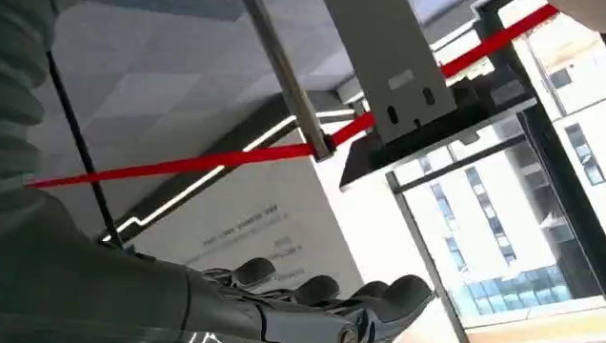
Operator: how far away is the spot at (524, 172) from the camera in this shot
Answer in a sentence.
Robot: Looking through the camera, the spot at (524, 172) is about 320.5 centimetres away.
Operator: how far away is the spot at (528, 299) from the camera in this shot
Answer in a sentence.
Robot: Looking through the camera, the spot at (528, 299) is about 327.7 centimetres away.
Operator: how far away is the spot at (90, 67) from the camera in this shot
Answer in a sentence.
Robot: Looking through the camera, the spot at (90, 67) is about 201.9 centimetres away.
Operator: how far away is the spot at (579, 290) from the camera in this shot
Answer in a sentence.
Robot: Looking through the camera, the spot at (579, 290) is about 306.9 centimetres away.
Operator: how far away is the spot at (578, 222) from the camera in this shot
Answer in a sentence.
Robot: Looking through the camera, the spot at (578, 222) is about 288.2 centimetres away.
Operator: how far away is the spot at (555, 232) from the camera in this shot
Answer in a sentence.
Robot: Looking through the camera, the spot at (555, 232) is about 311.8 centimetres away.
